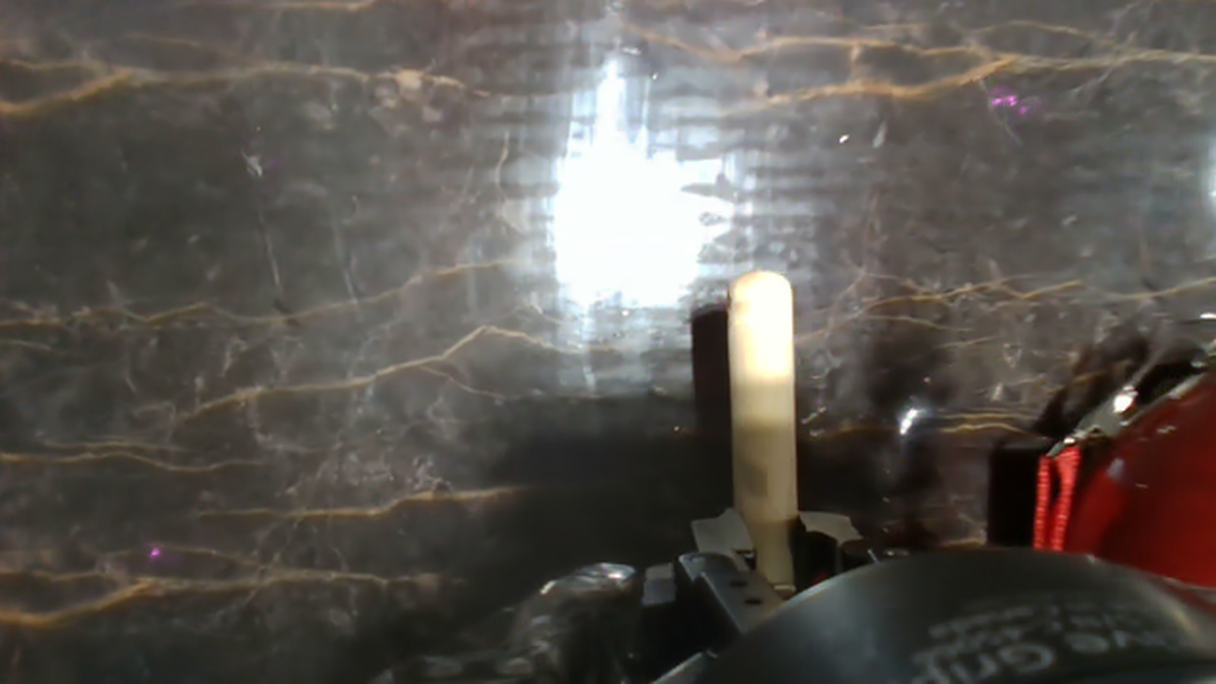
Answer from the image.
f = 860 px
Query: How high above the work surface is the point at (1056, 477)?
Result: ~2.7cm.
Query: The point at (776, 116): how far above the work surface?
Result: ~0.0cm.
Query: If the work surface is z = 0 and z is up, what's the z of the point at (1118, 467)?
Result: ~3.7cm.
